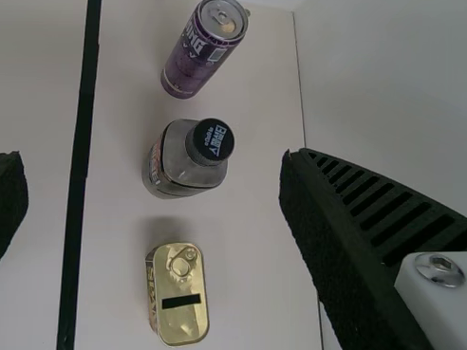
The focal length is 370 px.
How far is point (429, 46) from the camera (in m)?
0.366
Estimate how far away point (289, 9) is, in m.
0.601
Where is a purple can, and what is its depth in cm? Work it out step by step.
Position in the image: (215, 27)
Edges: (182, 35), (224, 60)
Size in the image = √((224 − 182)² + (60 − 35)²) = 49 px
Real size ≈ 5.3 cm
Depth = focal length × real size ÷ size in the image = 370 × 5.3 ÷ 49 = 40.0 cm
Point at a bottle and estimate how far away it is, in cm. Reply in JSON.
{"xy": [186, 161], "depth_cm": 33.6}
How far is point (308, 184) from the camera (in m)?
0.090
